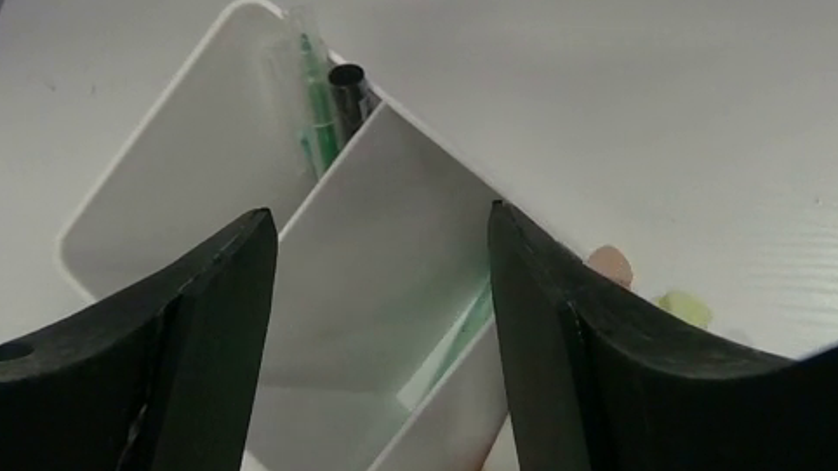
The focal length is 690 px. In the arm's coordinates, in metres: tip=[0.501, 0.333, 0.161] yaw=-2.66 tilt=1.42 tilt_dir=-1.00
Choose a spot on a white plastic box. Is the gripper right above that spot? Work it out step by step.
White plastic box: at (178, 185)
Going straight down, the gripper lands at: (575, 340)
Gap right in the picture ≈ -0.077 m
Gap up in the picture ≈ 0.032 m
Picture right, in the arm's axes = (cos(yaw), sin(yaw)) = (cos(-2.66), sin(-2.66)) = (-0.886, -0.463)
Picture up, in the arm's axes = (-sin(yaw), cos(yaw)) = (0.463, -0.886)
Move = gap right · picture right + gap up · picture up = -0.077 · (-0.886, -0.463) + 0.032 · (0.463, -0.886) = (0.083, 0.007) m
Goal = tip + move = (0.501, 0.333) + (0.083, 0.007) = (0.584, 0.340) m
Distance to move = √(0.083² + 0.007²) = 0.083 m
Lined up (within 0.02 m)? 0.083 ≥ 0.02, so no
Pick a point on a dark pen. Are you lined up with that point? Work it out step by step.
Dark pen: at (352, 86)
Going straight down, the gripper lands at: (575, 340)
Gap right in the picture ≈ -0.008 m
Gap up in the picture ≈ 0.038 m
Picture right, in the arm's axes = (cos(yaw), sin(yaw)) = (cos(-2.66), sin(-2.66)) = (-0.886, -0.463)
Picture up, in the arm's axes = (-sin(yaw), cos(yaw)) = (0.463, -0.886)
Move = gap right · picture right + gap up · picture up = -0.008 · (-0.886, -0.463) + 0.038 · (0.463, -0.886) = (0.025, -0.030) m
Goal = tip + move = (0.501, 0.333) + (0.025, -0.030) = (0.526, 0.303) m
Distance to move = √(0.025² + (-0.030)²) = 0.039 m
Lined up (within 0.02 m)? 0.039 ≥ 0.02, so no
